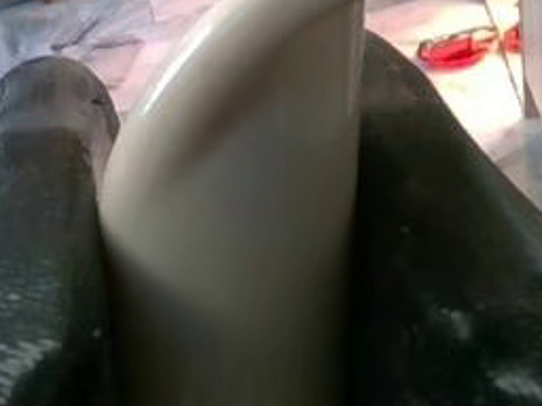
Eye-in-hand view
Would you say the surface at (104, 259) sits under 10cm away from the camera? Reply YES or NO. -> YES.
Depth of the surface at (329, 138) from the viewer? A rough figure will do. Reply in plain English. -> The camera is 6cm from the surface at (329, 138).
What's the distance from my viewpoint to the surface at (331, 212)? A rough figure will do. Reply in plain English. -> It's 7cm away.
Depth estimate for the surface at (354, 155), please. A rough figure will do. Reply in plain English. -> Maybe 7cm.
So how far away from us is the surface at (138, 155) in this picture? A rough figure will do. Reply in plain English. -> Its depth is about 6cm.
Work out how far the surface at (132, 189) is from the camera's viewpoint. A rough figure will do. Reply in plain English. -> Depth: 6cm.
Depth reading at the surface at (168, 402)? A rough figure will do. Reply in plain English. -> 7cm, roughly.
